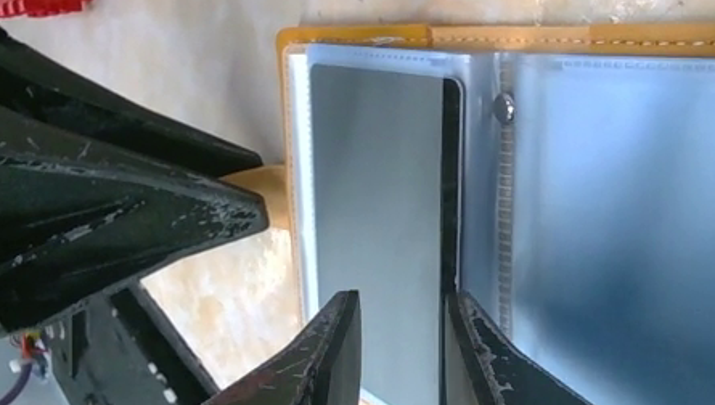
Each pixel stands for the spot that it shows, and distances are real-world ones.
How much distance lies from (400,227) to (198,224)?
0.219 feet

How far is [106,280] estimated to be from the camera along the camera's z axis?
20.7 centimetres

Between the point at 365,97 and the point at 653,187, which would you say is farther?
the point at 365,97

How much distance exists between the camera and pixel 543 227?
14.2 centimetres

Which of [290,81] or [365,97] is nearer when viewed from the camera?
[365,97]

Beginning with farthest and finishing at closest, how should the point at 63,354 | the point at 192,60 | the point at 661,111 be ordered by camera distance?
the point at 63,354 → the point at 192,60 → the point at 661,111

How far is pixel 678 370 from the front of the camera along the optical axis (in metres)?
0.122

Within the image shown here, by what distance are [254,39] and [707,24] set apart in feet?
0.469

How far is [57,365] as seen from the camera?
45.9 cm

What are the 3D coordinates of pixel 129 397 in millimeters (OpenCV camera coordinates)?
(-117, 101, 370)

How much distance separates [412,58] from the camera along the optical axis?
0.508ft

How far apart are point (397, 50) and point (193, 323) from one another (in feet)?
0.592

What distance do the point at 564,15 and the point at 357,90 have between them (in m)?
0.057

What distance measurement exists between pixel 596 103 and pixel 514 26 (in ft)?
0.087

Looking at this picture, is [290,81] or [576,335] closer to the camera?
[576,335]

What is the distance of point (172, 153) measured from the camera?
209mm

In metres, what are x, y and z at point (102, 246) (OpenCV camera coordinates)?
(-0.072, 0.012, 0.203)

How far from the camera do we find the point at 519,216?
14.7 centimetres

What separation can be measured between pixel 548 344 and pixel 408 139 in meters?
0.056

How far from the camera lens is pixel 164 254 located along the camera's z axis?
0.209m

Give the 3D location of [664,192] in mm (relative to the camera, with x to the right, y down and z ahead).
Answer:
(55, -2, 119)

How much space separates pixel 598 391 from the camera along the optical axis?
0.451 ft

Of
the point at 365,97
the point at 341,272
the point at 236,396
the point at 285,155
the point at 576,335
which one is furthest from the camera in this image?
the point at 285,155
